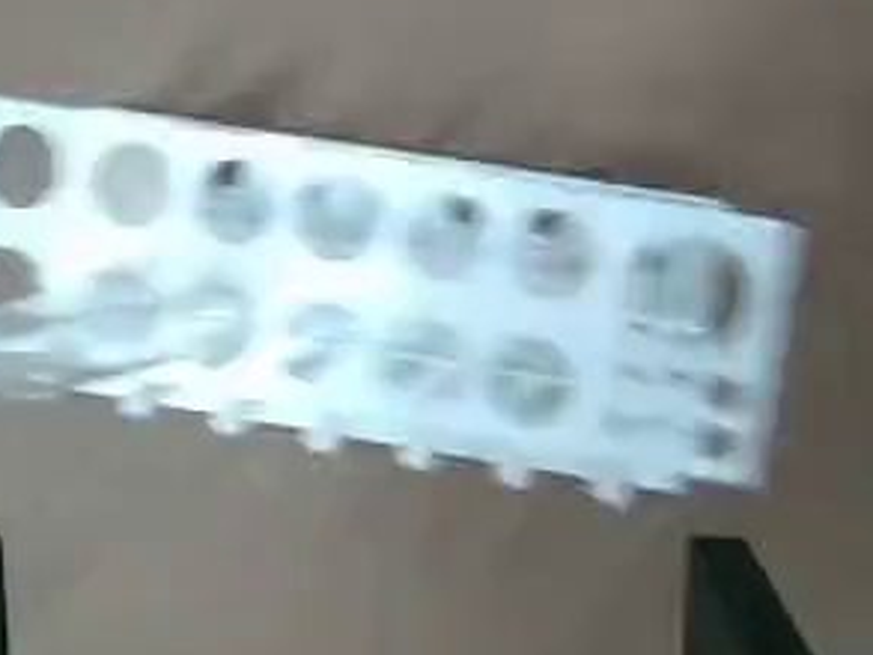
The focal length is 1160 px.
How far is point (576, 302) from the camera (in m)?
0.305
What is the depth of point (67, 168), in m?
0.315
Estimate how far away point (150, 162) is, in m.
0.313
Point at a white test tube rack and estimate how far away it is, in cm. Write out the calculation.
Position in the image: (364, 296)
Endpoints: (338, 444), (384, 150)
Size in the image = sqrt((384 - 338)**2 + (444 - 150)**2) = 298 px
Real size ~ 8.0 cm
Depth = focal length * real size / size in the image = 1160 * 8.0 / 298 = 31.1 cm
